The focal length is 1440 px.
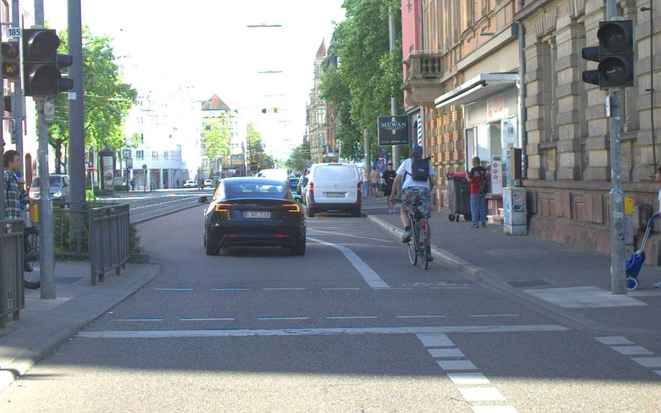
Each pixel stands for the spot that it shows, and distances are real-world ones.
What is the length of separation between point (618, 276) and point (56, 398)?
1099 cm

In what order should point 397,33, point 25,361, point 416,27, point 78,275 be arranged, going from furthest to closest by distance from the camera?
point 397,33 > point 416,27 > point 78,275 > point 25,361

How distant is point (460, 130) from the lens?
4735 centimetres

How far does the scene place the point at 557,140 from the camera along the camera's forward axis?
29.9 m

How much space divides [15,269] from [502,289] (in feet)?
23.4

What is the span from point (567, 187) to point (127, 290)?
12761 millimetres

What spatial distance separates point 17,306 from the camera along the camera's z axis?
1311 cm

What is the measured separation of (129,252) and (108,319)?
6148mm

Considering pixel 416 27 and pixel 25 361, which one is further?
pixel 416 27

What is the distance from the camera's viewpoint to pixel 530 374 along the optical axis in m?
10.2

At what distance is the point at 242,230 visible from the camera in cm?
2539

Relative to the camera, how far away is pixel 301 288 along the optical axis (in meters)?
18.2

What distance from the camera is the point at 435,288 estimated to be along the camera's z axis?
1804cm

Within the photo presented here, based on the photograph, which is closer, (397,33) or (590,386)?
(590,386)

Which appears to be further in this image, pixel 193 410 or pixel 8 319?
pixel 8 319

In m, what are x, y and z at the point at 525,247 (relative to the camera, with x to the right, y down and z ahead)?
(3.45, 0.72, 25.51)

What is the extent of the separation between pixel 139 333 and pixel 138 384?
308 centimetres

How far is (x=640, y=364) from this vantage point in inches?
416

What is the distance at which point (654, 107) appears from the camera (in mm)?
21243

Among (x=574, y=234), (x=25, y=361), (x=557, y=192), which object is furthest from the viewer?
(x=557, y=192)

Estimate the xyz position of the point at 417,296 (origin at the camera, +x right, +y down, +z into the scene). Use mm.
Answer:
(1023, 1055, 16908)

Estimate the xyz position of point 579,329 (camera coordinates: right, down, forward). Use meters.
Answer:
(2.23, 1.10, 12.94)

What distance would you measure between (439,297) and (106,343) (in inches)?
212
